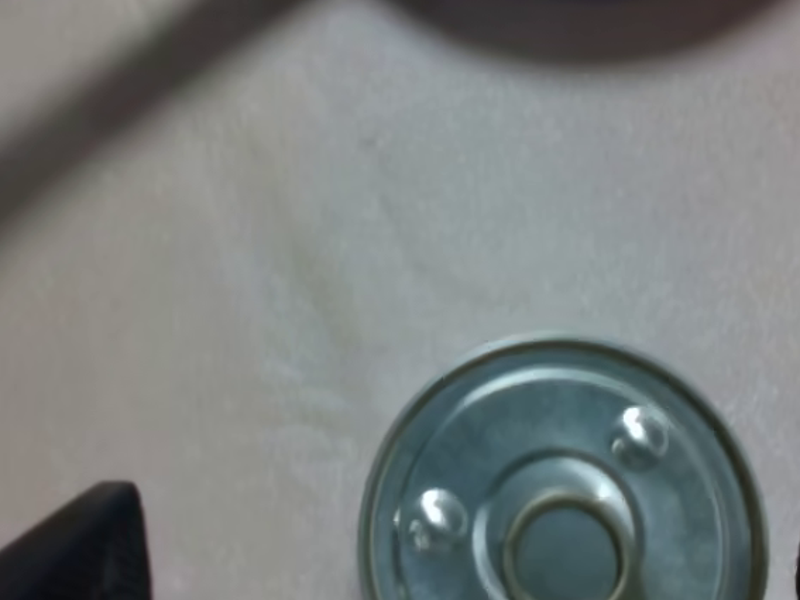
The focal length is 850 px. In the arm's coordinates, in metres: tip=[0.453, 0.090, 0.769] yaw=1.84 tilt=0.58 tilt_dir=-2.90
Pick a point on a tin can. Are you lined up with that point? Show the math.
Tin can: pixel (563, 503)
Spot straight below the gripper: (467, 535)
Error right in the picture ~ 0.015 m
Error up in the picture ~ 0.005 m
Picture right, in the arm's axes = (cos(yaw), sin(yaw)) = (cos(1.84), sin(1.84)) = (-0.266, 0.964)
Picture up, in the arm's axes = (-sin(yaw), cos(yaw)) = (-0.964, -0.266)
Move = error right * picture right + error up * picture up = 0.015 * (-0.266, 0.964) + 0.005 * (-0.964, -0.266) = (-0.009, 0.013) m
Goal = tip + move = (0.453, 0.090) + (-0.009, 0.013) = (0.444, 0.103) m
Distance to move = sqrt((-0.009)**2 + 0.013**2) = 0.016 m
Lined up (within 0.02 m)? 0.016 < 0.02, so yes
